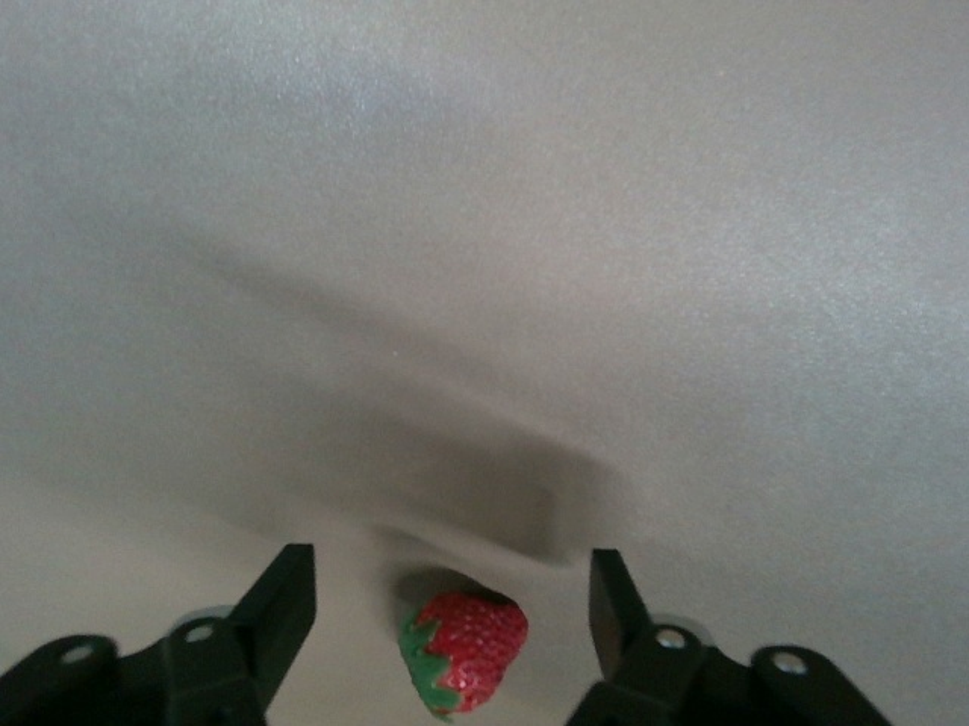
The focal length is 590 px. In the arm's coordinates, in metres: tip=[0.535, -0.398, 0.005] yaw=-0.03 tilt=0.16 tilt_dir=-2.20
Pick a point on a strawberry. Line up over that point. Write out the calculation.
Strawberry: at (459, 643)
Going straight down, the gripper lands at: (455, 577)
Error right in the image ≈ 0.002 m
Error up in the image ≈ -0.012 m
Image right, in the arm's axes = (cos(yaw), sin(yaw)) = (cos(-0.03), sin(-0.03)) = (1.000, -0.030)
Image up, in the arm's axes = (-sin(yaw), cos(yaw)) = (0.030, 1.000)
Move = error right × image right + error up × image up = 0.002 × (1.000, -0.030) + (-0.012) × (0.030, 1.000) = (0.002, -0.012) m
New position = tip + move = (0.535, -0.398) + (0.002, -0.012) = (0.537, -0.410) m
Length of the move = √(0.002² + (-0.012)²) = 0.012 m
Lined up before the move (within 0.02 m)? 0.012 < 0.02, so yes
